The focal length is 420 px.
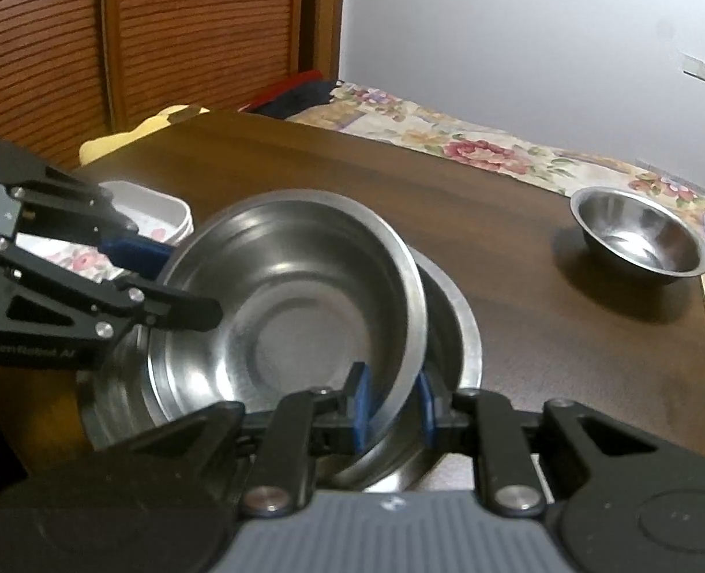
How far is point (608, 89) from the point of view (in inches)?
62.73

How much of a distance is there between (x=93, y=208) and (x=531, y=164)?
1216 mm

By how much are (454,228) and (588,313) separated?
5.16 inches

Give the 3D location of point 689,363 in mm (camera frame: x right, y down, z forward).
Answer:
(230, 56, 223)

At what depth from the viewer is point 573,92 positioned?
1.701 meters

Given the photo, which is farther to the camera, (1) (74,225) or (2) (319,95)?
(2) (319,95)

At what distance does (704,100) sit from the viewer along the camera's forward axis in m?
1.320

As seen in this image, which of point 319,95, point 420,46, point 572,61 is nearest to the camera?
point 319,95

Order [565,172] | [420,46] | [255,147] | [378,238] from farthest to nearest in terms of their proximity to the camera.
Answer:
[420,46], [565,172], [255,147], [378,238]

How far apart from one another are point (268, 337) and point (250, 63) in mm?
1265

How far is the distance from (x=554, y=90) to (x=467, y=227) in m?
1.886

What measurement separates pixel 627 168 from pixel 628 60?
0.809m

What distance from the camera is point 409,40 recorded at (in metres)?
2.019

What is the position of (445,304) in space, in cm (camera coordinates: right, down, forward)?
(3.6, 0.7, 16.0)

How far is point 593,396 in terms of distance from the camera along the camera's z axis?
0.212m

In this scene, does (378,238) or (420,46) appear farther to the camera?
(420,46)

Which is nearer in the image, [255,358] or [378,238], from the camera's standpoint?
[378,238]

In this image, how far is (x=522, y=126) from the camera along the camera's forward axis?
194.7cm

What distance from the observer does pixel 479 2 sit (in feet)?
5.573

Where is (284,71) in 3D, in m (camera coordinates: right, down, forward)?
(-0.250, -0.733, 1.321)

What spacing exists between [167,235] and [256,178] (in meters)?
0.131

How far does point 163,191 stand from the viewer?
395 millimetres

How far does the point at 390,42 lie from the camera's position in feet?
6.845
